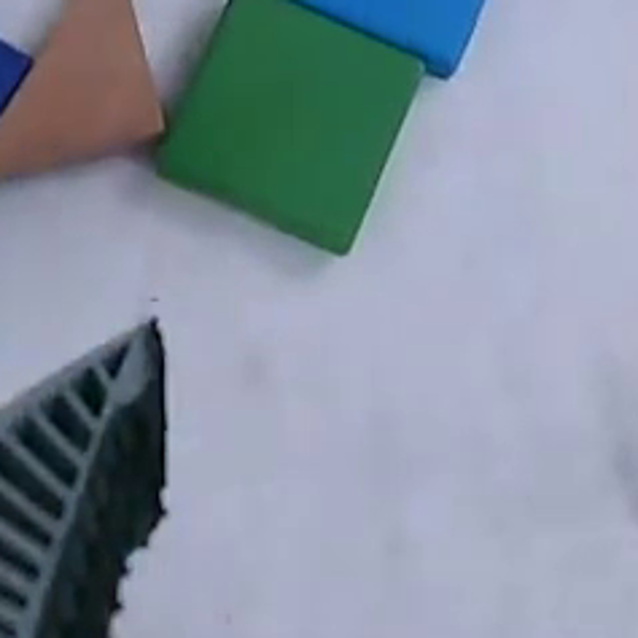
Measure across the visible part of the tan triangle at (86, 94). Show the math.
Physical span ~ 2.3 cm
Edges: (36, 64), (155, 137)
Apparent span = sqrt((155 - 36)**2 + (137 - 64)**2) = 140 px
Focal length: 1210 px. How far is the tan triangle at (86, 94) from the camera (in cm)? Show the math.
Depth = focal length * physical span / apparent span = 1210 * 2.3 / 140 = 19.9 cm
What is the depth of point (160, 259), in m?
0.202
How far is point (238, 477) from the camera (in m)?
0.196
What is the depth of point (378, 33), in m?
0.203
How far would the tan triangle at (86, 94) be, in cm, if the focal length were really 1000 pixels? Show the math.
Depth = focal length * physical span / apparent span = 1000 * 2.3 / 140 = 16.4 cm
